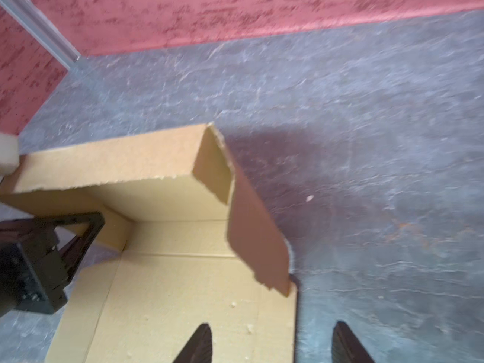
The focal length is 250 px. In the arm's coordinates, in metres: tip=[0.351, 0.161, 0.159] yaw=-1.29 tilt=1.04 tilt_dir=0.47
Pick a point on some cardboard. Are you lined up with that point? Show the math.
Cardboard: pixel (199, 268)
Spot straight below the gripper: (317, 348)
Error right in the image ≈ -0.121 m
Error up in the image ≈ 0.074 m
Image right, in the arm's axes = (cos(yaw), sin(yaw)) = (cos(-1.29), sin(-1.29)) = (0.277, -0.961)
Image up, in the arm's axes = (-sin(yaw), cos(yaw)) = (0.961, 0.277)
Move = error right · image right + error up · image up = -0.121 · (0.277, -0.961) + 0.074 · (0.961, 0.277) = (0.038, 0.137) m
Target = tip + move = (0.351, 0.161) + (0.038, 0.137) = (0.389, 0.298) m
Distance to move = √(0.038² + 0.137²) = 0.142 m
Lined up (within 0.02 m)? 0.142 ≥ 0.02, so no
